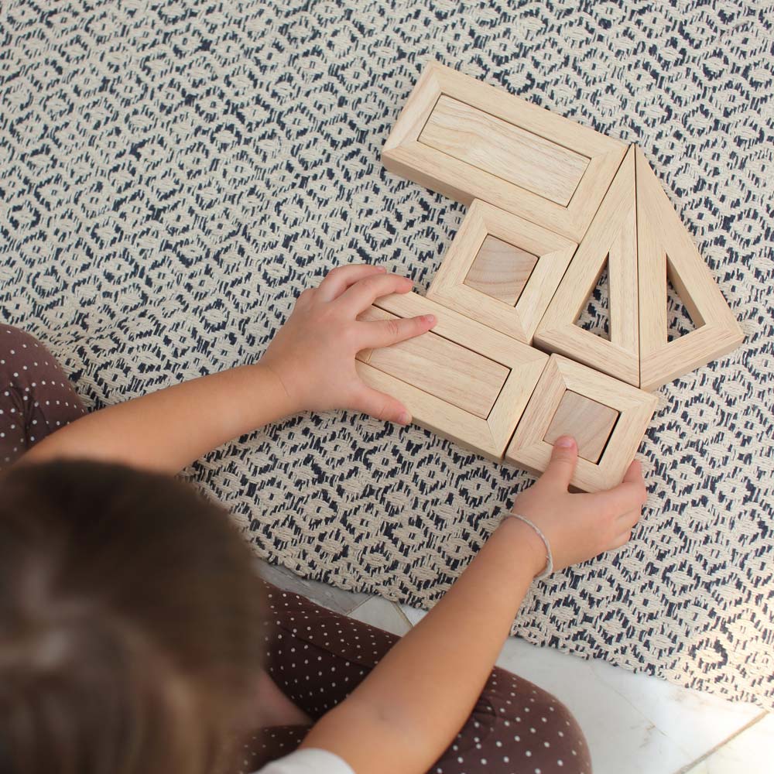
How long is the triangle wooden block seen at (686, 280) physically? Tell me briefly.
16.2 cm, roughly.
Whats the length of the silver bracelet seen at (544, 540)
Tell me briefly.
Roughly 4.5 cm at its longest.
